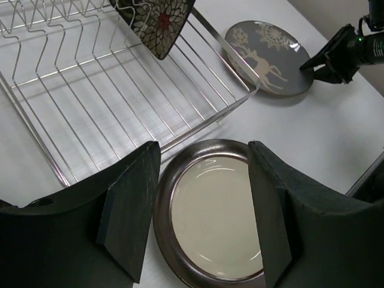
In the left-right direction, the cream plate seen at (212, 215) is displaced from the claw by 0.4 centimetres right.
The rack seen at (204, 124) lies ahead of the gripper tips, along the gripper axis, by 17.3 centimetres.
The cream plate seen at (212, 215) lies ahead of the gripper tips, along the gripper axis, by 7.1 centimetres.
